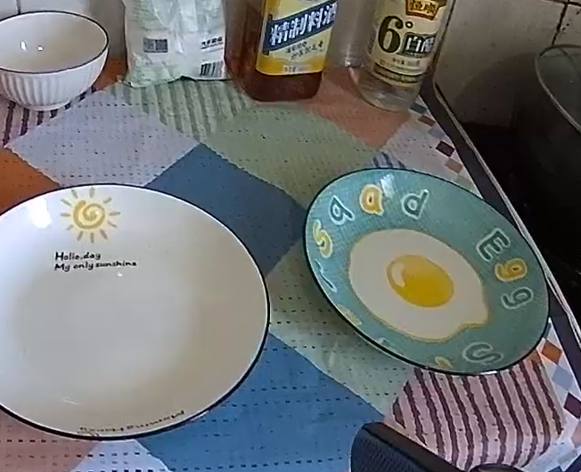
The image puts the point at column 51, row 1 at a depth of 60 centimeters.
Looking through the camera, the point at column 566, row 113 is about 57 centimeters away.
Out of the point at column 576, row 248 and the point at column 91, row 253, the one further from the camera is the point at column 576, row 248.
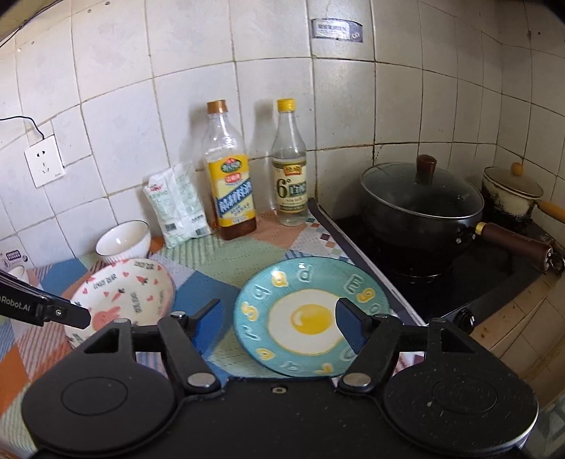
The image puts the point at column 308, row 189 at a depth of 59 centimeters.
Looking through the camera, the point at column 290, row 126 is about 44 centimeters away.
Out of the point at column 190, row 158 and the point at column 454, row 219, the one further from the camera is the point at column 190, row 158.
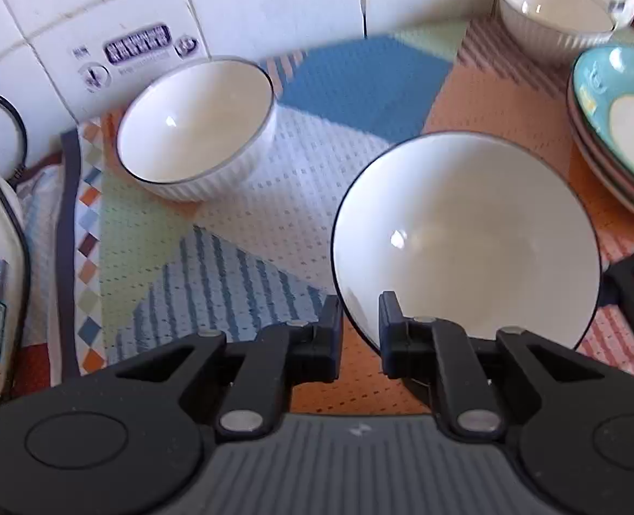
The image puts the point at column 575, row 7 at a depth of 30 centimeters.
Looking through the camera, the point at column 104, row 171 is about 32 centimeters away.
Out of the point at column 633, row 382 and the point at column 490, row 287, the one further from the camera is the point at column 490, row 287.
